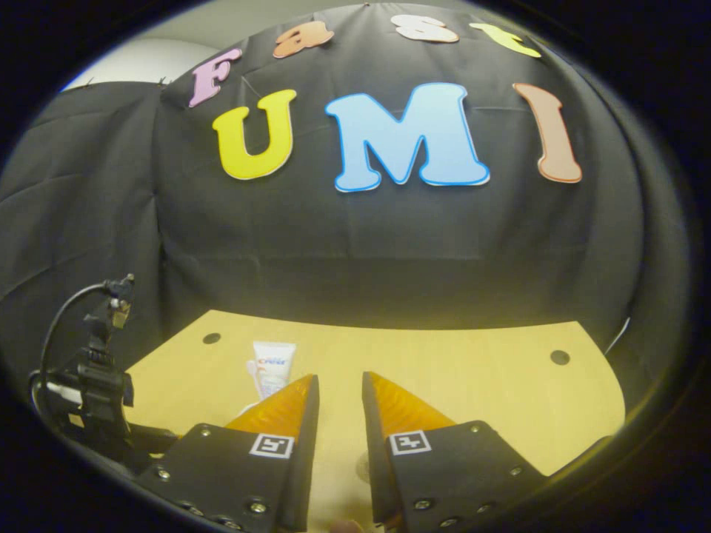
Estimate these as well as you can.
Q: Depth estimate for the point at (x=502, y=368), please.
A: The depth is 14.1in.
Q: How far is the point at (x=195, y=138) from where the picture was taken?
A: About 22.7in.
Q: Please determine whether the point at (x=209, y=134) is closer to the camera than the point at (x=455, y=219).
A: Nope.
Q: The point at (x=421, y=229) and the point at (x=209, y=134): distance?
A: Estimated: 29.7in.
